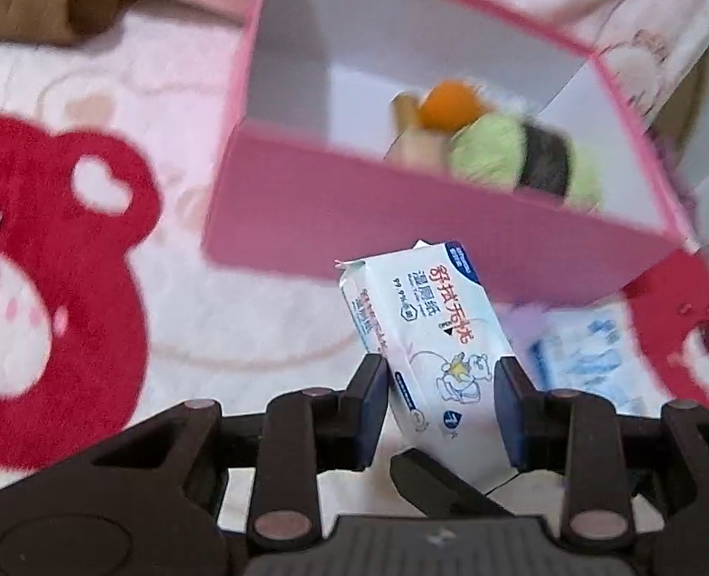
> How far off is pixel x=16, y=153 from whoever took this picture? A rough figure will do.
28 cm
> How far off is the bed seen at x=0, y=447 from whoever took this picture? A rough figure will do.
20 cm
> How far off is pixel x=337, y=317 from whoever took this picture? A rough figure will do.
32 cm
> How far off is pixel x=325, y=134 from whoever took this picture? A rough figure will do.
38 cm
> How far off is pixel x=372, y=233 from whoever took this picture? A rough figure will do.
28 cm
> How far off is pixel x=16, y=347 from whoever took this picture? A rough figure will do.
23 cm
